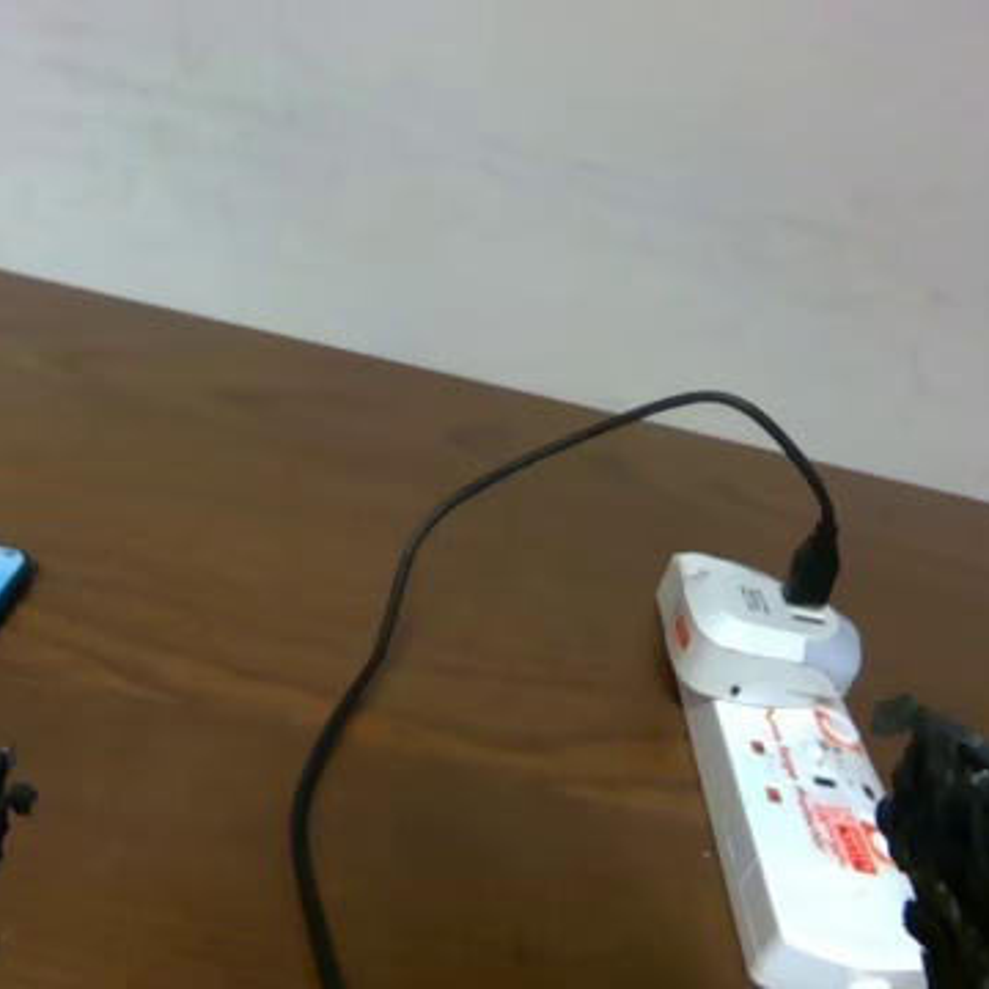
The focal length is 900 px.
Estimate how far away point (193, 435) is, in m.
0.475
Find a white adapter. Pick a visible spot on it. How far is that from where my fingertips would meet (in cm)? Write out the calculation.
Where the fingertips would meet: pixel (424, 818), depth ≈ 9.5 cm
White adapter: pixel (767, 657), depth ≈ 32.0 cm
Ahead = object depth - fingertip depth = 32.0 - 9.5 = 22.5 cm
Right of the fingertips ≈ 12.3 cm
Down from the fingertips ≈ 2.5 cm
Distance = √(ahead² + right² + down²) = √(22.5² + 12.3² + 2.5²) = 25.8 cm
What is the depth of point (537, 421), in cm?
56.5
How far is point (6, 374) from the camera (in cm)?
49.3
